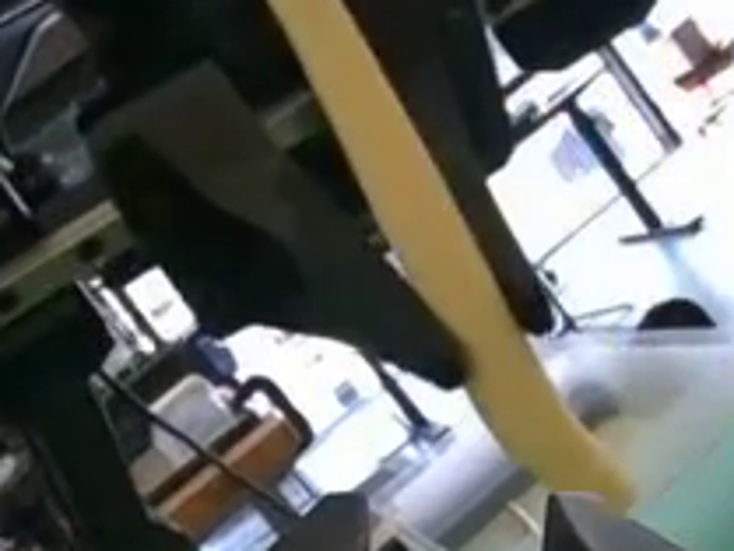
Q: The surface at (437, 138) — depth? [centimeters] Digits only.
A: 20.4
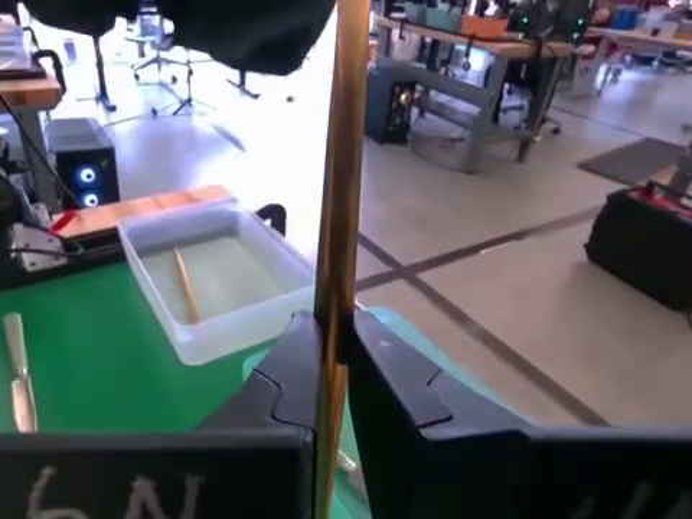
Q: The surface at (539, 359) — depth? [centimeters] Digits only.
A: 191.5
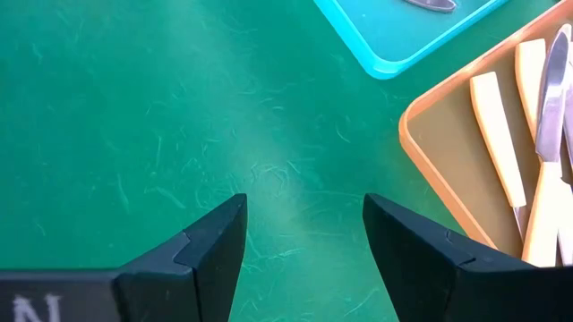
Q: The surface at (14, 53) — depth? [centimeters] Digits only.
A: 34.2
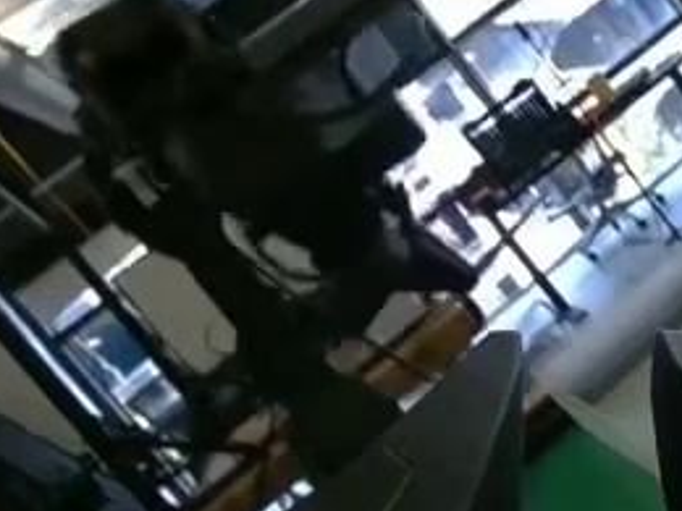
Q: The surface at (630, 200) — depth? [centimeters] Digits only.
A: 425.3
